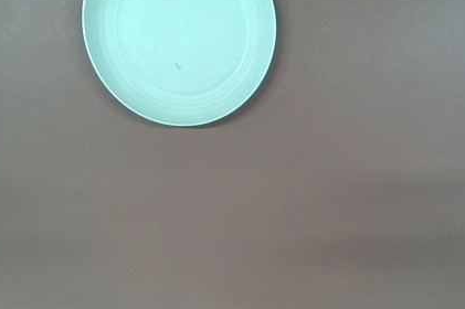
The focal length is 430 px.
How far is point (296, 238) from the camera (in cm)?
60.9
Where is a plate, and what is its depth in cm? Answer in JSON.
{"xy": [178, 11], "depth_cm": 51.3}
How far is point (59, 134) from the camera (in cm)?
55.6
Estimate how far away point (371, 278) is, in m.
0.631
